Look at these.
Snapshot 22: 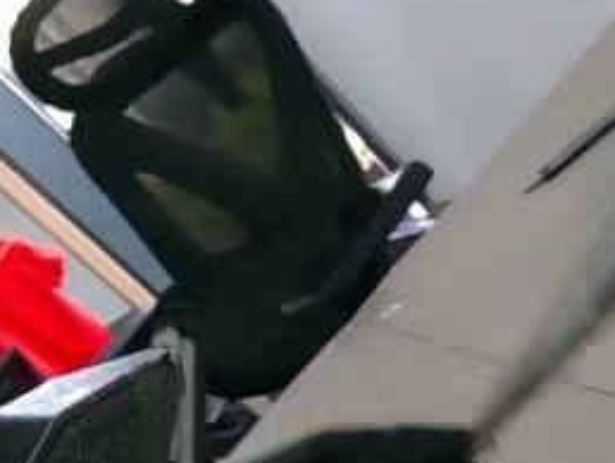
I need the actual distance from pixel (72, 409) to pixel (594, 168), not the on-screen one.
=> Just about 0.563 meters.
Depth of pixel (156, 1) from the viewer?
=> Somewhere near 1.166 meters.
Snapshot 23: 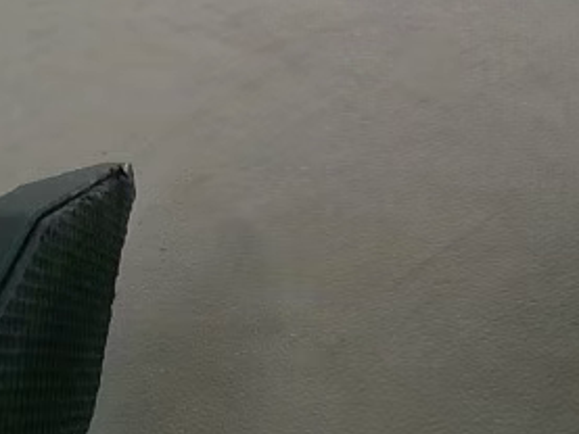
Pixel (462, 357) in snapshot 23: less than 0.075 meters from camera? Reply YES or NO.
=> NO
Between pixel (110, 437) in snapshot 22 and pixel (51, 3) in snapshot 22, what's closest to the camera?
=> That's pixel (110, 437) in snapshot 22.
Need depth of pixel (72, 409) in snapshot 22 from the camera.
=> The camera is 0.080 meters from pixel (72, 409) in snapshot 22.
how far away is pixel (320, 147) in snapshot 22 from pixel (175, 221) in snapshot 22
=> The distance is about 0.300 meters.
